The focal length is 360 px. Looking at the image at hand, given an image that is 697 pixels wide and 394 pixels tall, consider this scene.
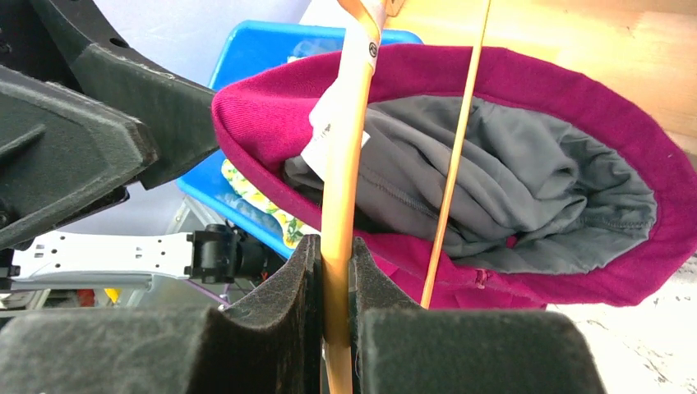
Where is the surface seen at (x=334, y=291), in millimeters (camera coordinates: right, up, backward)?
(-5, -30, -114)

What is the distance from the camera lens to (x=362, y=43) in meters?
0.106

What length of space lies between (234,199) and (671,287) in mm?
592

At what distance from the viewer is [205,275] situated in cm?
50.8

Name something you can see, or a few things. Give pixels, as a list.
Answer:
- orange hanger (343, 148)

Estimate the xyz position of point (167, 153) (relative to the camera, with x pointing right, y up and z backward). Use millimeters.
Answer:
(-78, 20, -150)

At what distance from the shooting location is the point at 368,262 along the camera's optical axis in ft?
0.364

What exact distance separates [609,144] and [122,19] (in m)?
0.667

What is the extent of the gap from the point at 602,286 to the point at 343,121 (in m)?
0.228

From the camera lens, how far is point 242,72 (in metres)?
0.637

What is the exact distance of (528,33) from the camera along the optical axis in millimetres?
462

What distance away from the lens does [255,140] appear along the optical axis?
13.1cm

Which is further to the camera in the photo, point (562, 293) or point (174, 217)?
point (174, 217)

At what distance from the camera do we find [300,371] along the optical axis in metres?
0.081

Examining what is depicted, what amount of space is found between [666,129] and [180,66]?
716 mm

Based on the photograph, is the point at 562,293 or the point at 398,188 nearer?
the point at 398,188

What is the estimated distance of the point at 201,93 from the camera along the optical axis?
133 mm

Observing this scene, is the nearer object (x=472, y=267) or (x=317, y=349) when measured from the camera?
(x=317, y=349)
